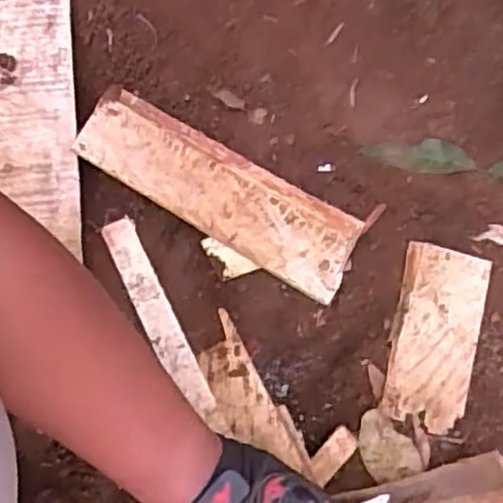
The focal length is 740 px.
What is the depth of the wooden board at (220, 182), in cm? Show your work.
Edges: (85, 121), (345, 267)
Physical size ≈ 28.2 cm
Size in the image = √((345 − 85)² + (267 − 121)²) = 298 px
Depth = focal length × physical size ÷ size in the image = 740 × 28.2 ÷ 298 = 70.0 cm
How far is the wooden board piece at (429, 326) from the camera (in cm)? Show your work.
Edges: (462, 253), (427, 433)
Physical size ≈ 16.4 cm
Size in the image = √((462 − 427)² + (433 − 253)²) = 183 px
Depth = focal length × physical size ÷ size in the image = 740 × 16.4 ÷ 183 = 66.3 cm
